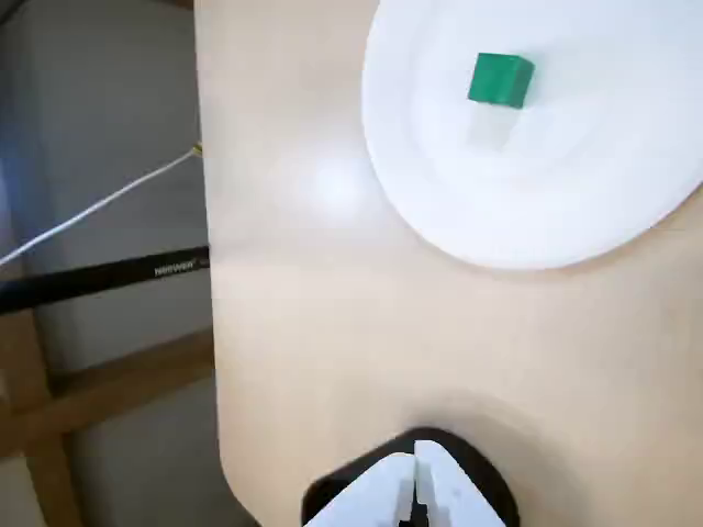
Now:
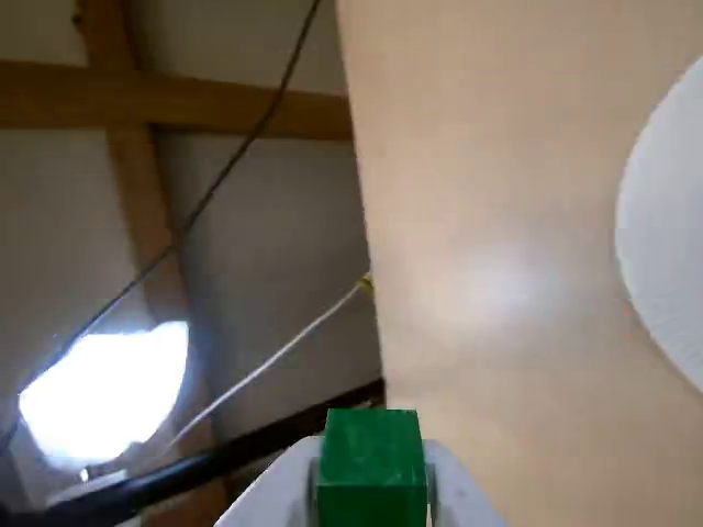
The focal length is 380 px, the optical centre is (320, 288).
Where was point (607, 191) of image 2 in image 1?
[359, 52]
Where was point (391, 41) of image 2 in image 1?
out of view
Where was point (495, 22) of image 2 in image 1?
out of view
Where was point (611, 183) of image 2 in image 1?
[361, 45]
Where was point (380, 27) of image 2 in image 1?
out of view
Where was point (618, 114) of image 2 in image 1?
out of view
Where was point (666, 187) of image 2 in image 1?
[385, 45]
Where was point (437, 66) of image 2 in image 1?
out of view
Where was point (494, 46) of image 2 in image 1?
out of view
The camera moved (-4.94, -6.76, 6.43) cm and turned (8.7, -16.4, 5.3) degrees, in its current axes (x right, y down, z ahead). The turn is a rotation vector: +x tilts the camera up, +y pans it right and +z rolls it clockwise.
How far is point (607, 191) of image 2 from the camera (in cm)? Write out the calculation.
Match in image 1: (359, 52)
Lens distortion: small
With the camera's turn undone = (359, 52) rotated by (-8.7, 16.4, -5.3) degrees = (448, 107)
Shift in x = 448 - 607 = -159 px
Pixels from centre = 448 - 320 = 128 px
Depth = (focal length * move right - pixels from centre * move ahead) / shift = (380 * (-4.94) - 128 * 6.43) / (-159) = (-1877.2 - 823.04) / (-159) = -2700.24 / (-159) = 17.0 cm
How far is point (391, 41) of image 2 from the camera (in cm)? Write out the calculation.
Match in image 1: out of view, so can't triangulate
Depth by eye: about 24.1 cm
